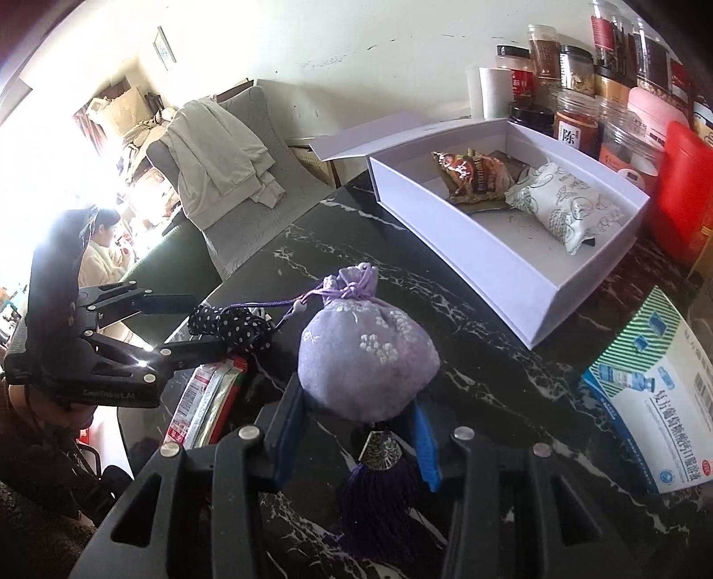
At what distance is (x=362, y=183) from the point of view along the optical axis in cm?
33.8

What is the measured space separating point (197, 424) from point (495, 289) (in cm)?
24.3

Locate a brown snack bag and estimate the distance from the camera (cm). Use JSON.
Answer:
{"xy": [476, 174], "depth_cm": 21.2}

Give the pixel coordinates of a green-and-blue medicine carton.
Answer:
(654,392)

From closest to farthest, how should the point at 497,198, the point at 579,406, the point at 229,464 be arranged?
the point at 229,464 → the point at 579,406 → the point at 497,198

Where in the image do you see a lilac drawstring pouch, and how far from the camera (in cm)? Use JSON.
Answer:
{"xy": [366, 352], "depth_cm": 10.3}

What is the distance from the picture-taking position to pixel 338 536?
120 millimetres

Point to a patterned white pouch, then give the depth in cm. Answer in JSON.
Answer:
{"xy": [565, 205], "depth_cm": 16.4}

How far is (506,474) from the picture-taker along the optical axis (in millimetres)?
62

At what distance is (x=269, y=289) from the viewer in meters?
0.258

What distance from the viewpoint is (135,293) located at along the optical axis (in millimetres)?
181

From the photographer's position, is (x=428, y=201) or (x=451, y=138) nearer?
(x=428, y=201)

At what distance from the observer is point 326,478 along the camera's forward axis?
0.145 meters

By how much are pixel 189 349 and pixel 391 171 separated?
22.0 centimetres

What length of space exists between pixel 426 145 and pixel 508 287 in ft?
0.672

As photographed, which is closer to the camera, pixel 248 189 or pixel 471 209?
pixel 471 209

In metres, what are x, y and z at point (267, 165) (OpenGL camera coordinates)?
(-0.288, 0.472, -0.786)

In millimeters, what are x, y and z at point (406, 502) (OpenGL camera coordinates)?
(30, -111, -126)

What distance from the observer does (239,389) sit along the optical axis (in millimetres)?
197

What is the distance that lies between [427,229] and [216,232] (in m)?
0.749

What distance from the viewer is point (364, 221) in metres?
0.285

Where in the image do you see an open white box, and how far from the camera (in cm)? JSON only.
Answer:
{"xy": [504, 209], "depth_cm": 23.9}
